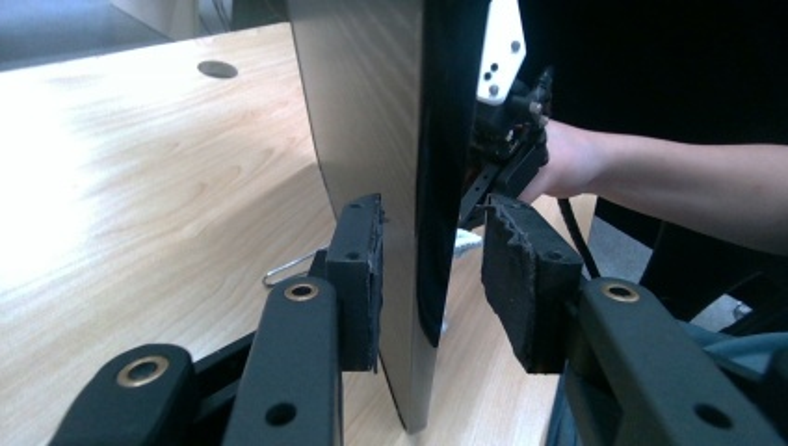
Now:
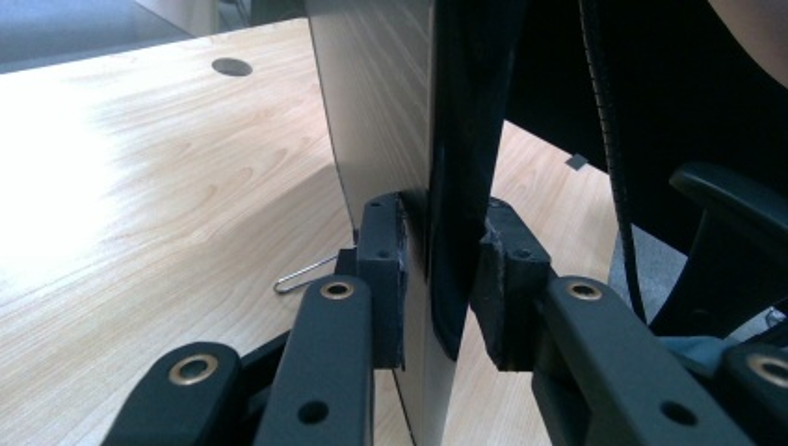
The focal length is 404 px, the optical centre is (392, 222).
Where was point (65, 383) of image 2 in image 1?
[64, 370]
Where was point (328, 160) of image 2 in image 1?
[312, 160]
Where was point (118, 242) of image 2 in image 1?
[110, 237]
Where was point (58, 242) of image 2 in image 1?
[50, 237]
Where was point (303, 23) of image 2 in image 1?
[287, 27]
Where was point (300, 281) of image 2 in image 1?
[288, 274]
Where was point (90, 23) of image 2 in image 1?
[65, 25]
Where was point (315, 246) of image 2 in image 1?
[302, 240]
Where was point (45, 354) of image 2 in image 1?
[42, 342]
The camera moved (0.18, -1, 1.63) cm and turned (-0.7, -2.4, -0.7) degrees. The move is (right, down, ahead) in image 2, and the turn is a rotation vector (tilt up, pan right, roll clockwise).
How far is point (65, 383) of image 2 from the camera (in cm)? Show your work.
In image 1: (64, 370)
Lens distortion: small
Corrected for the turn = (64, 370) rotated by (0.7, 2.4, 0.7) degrees = (91, 356)
Parallax in y = 356 - 383 = -27 px
Pixels from centre = 356 - 222 = 134 px
Depth = (focal length * move down - pixels from centre * move ahead) / parallax = (404 * (-1) - 134 * 1.63) / (-27) = (-404 - 218.42) / (-27) = -622.42 / (-27) = 23.1 cm
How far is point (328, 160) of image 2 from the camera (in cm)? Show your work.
In image 1: (312, 160)
Lens distortion: small
Corrected for the turn = (312, 160) rotated by (0.7, 2.4, 0.7) degrees = (330, 155)
Parallax in y = 155 - 160 = -5 px, too small to triangulate
Depth: about 43.2 cm
